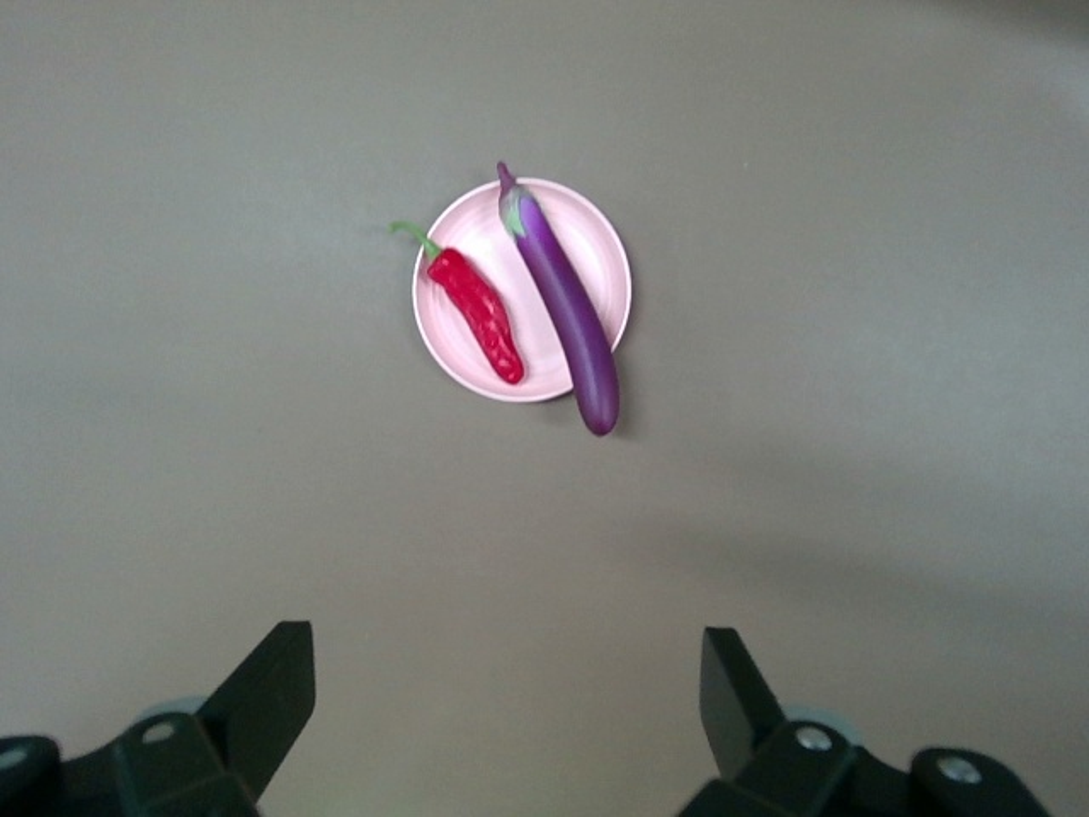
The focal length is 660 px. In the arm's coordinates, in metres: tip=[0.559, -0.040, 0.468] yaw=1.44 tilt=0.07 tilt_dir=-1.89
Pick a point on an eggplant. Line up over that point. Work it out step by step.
Eggplant: at (575, 322)
Where the gripper would land: (575, 443)
Gap right in the picture ≈ 0.005 m
Gap up in the picture ≈ 0.112 m
Picture right, in the arm's axes = (cos(yaw), sin(yaw)) = (cos(1.44), sin(1.44)) = (0.130, 0.991)
Picture up, in the arm's axes = (-sin(yaw), cos(yaw)) = (-0.991, 0.130)
Move = gap right × picture right + gap up × picture up = 0.005 × (0.130, 0.991) + 0.112 × (-0.991, 0.130) = (-0.110, 0.020) m
New position = tip + move = (0.559, -0.040) + (-0.110, 0.020) = (0.449, -0.020) m
Distance to move = √((-0.110)² + 0.020²) = 0.112 m
Already lined up (within 0.02 m)? 0.112 ≥ 0.02, so no
